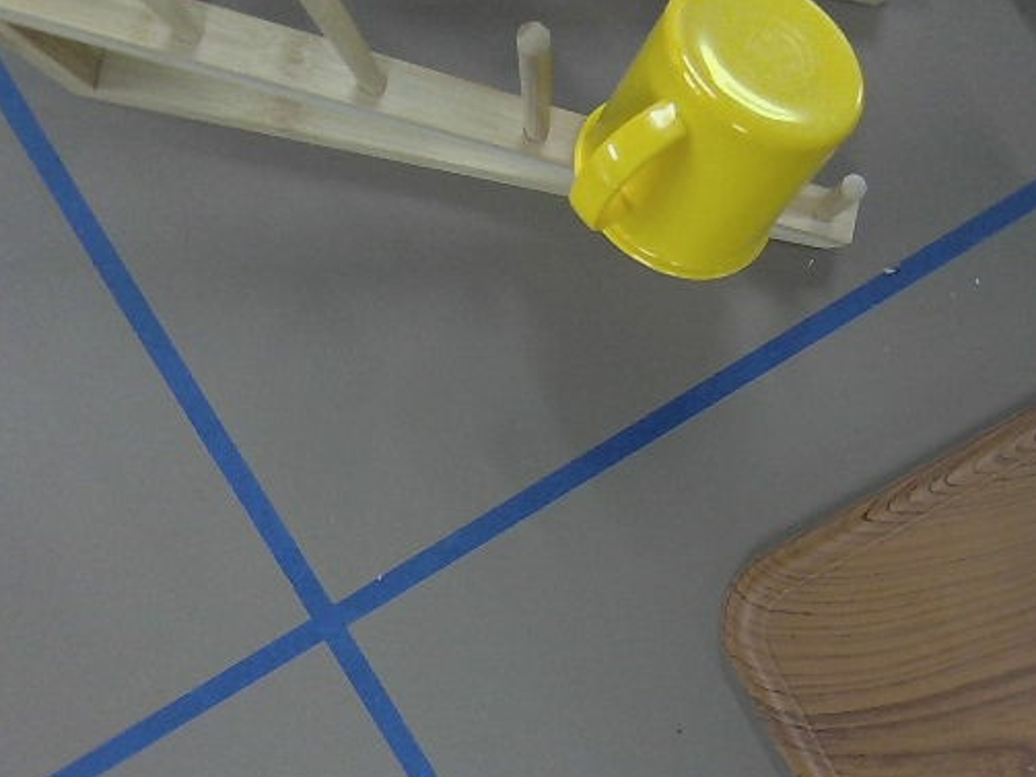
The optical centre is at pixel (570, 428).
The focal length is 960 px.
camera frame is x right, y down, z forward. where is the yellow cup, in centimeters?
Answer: [4.7, -9.2, 26.7]
